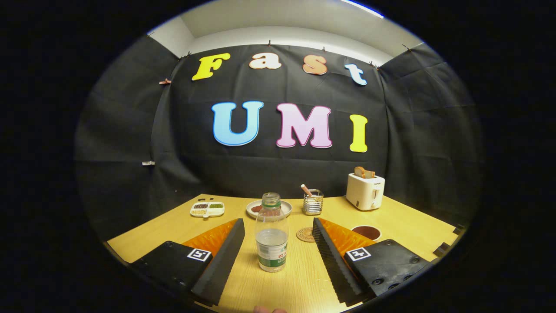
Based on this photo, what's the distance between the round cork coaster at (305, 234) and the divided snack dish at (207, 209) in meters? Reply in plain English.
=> I get 0.414 meters.
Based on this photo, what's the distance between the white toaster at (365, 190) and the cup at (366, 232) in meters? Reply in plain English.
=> I get 0.321 meters.
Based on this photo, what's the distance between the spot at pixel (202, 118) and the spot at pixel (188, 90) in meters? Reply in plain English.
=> I get 0.319 meters.
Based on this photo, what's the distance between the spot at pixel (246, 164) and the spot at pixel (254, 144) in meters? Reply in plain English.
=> I get 0.136 meters.
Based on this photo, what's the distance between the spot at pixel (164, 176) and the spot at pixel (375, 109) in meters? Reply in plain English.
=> I get 1.665 meters.
